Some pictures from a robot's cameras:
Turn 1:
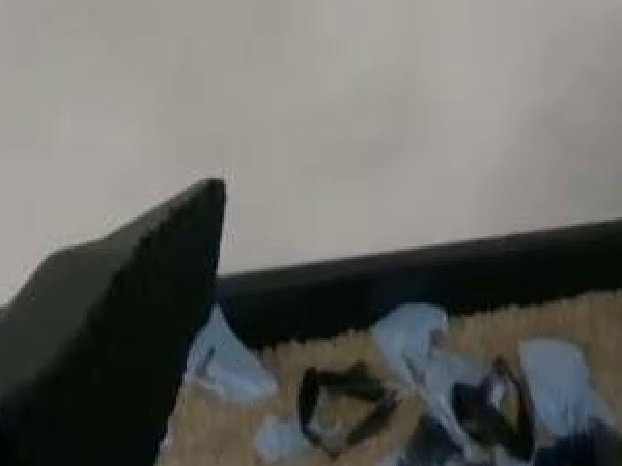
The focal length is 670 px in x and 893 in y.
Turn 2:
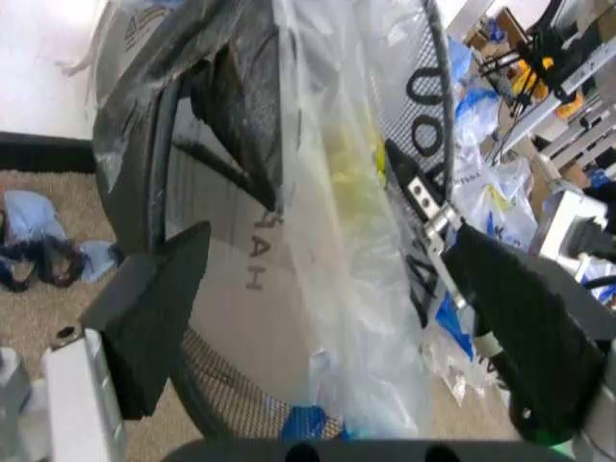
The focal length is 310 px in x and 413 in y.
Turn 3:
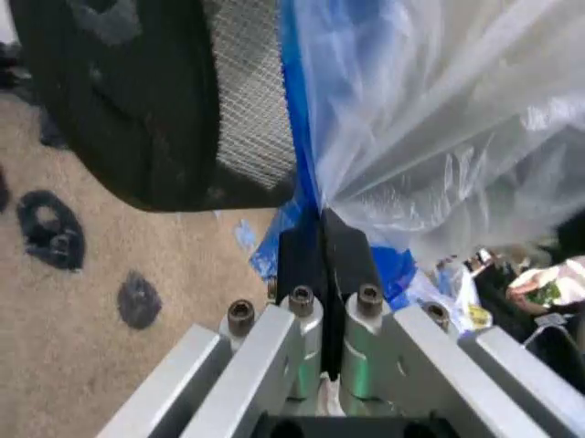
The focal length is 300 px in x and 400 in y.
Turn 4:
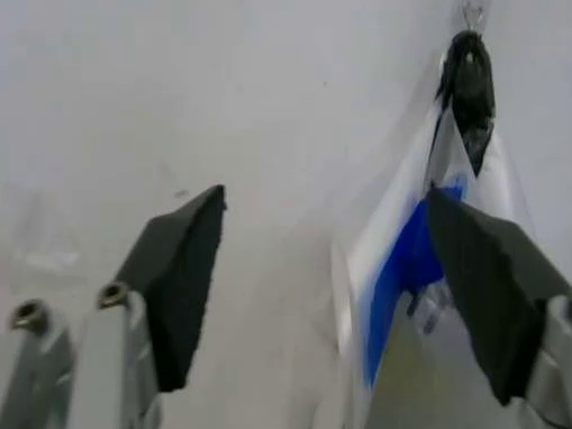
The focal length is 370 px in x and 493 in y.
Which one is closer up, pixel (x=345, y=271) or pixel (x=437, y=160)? pixel (x=345, y=271)
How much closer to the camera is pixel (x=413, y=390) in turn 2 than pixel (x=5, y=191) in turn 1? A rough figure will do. 196 mm
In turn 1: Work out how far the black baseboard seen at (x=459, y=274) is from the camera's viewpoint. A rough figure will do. 455 mm
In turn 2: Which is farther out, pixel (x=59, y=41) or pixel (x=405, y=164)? pixel (x=59, y=41)
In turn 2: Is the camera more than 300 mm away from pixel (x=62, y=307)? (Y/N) Y
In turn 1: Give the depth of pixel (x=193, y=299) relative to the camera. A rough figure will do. 118 mm
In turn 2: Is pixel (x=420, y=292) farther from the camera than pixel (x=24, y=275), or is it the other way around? pixel (x=24, y=275)
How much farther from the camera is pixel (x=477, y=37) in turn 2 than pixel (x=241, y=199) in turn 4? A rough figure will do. 2767 mm
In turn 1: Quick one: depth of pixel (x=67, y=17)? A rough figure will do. 345 mm
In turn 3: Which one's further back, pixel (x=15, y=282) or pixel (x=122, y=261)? pixel (x=122, y=261)
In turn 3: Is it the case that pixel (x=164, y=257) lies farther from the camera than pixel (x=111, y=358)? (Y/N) Y
